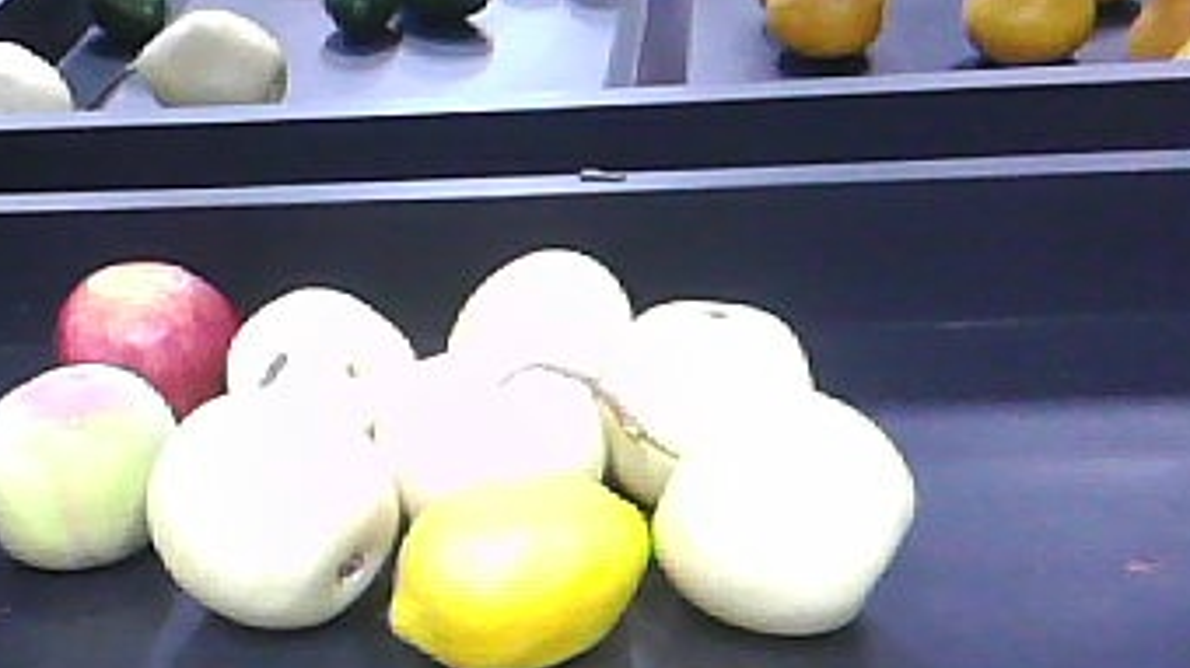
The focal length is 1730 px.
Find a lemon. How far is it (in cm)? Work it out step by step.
Pixel: (512, 578)
Endpoints: (397, 573), (642, 573)
Span in the image = 642 − 397 = 245 px
Physical span ≈ 8.1 cm
Distance from the camera = focal length × physical span / span in the image = 1730 × 8.1 / 245 = 57.2 cm
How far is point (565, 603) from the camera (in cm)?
55.6
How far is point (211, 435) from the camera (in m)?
0.593
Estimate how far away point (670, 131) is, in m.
0.877
